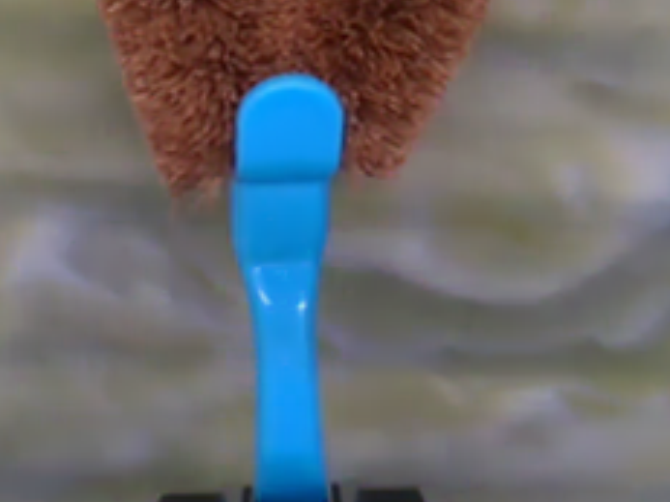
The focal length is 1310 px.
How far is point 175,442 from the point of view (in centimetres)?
30.8

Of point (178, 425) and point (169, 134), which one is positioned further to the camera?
point (178, 425)

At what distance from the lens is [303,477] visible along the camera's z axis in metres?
0.17

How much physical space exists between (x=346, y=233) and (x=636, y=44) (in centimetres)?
7.1

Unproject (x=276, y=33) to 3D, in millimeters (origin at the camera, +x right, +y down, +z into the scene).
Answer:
(-9, -33, 194)

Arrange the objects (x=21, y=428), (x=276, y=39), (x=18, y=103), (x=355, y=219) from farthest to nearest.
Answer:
(x=21, y=428) > (x=355, y=219) > (x=18, y=103) > (x=276, y=39)

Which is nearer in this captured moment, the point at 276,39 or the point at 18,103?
the point at 276,39

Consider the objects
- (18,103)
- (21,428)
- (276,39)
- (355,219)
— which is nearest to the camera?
(276,39)

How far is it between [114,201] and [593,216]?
0.332 feet

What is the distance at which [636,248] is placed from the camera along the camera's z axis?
286 mm

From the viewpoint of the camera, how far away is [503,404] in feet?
1.01

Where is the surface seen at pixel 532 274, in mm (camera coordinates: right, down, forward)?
(43, 5, 288)

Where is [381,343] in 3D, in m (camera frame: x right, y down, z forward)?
(0.010, 0.021, 0.296)

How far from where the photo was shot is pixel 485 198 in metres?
0.28

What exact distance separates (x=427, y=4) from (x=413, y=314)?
4.32 inches

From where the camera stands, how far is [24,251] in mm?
276

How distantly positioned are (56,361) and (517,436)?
109 mm

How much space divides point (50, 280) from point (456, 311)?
8.9cm

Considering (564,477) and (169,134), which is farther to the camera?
(564,477)

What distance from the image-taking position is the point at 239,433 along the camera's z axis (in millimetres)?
308

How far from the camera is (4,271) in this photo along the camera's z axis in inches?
10.97

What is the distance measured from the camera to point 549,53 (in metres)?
0.26

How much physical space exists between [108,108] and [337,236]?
56 mm
